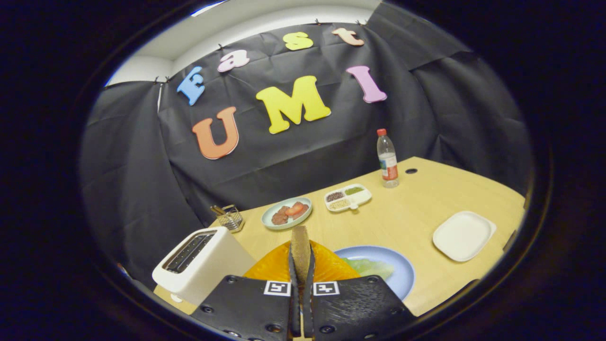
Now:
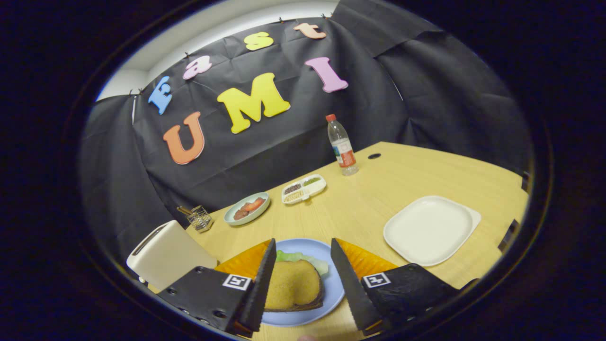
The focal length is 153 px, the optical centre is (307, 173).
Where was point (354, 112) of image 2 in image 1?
[391, 125]
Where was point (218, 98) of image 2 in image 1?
[257, 96]
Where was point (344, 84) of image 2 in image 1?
[384, 96]
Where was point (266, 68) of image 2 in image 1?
[307, 71]
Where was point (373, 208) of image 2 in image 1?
[419, 219]
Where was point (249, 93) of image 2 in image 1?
[290, 94]
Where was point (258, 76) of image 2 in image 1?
[299, 78]
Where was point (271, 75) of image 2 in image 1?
[313, 78]
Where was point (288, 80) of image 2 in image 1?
[330, 85]
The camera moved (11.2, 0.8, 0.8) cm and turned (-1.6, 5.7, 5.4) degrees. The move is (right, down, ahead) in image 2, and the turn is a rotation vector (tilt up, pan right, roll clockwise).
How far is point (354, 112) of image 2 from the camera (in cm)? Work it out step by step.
In image 1: (391, 125)
Lens distortion: too large to triangulate
Depth ≈ 80.0 cm
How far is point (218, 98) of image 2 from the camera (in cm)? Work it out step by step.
In image 1: (257, 96)
Lens distortion: too large to triangulate
Depth ≈ 67.0 cm
